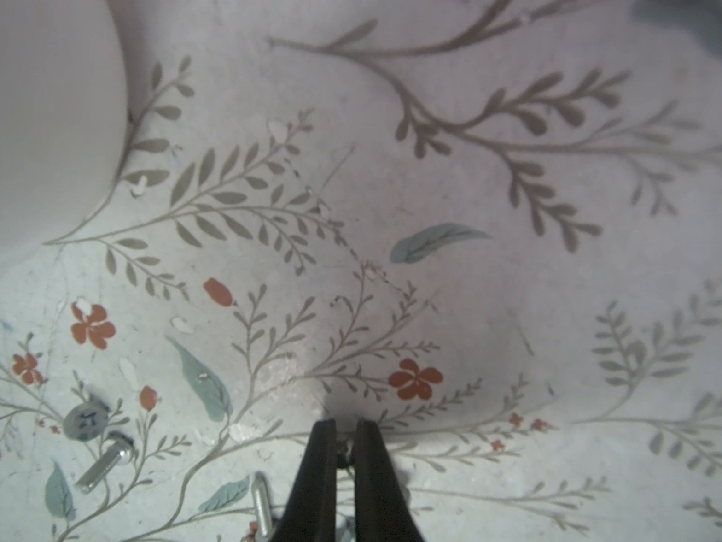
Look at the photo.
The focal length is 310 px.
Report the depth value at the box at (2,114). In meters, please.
0.044m
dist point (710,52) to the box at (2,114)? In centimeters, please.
12.8cm
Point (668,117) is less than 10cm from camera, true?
yes
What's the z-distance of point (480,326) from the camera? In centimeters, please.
8.7cm
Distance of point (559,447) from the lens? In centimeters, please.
9.6cm
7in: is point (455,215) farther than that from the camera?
no
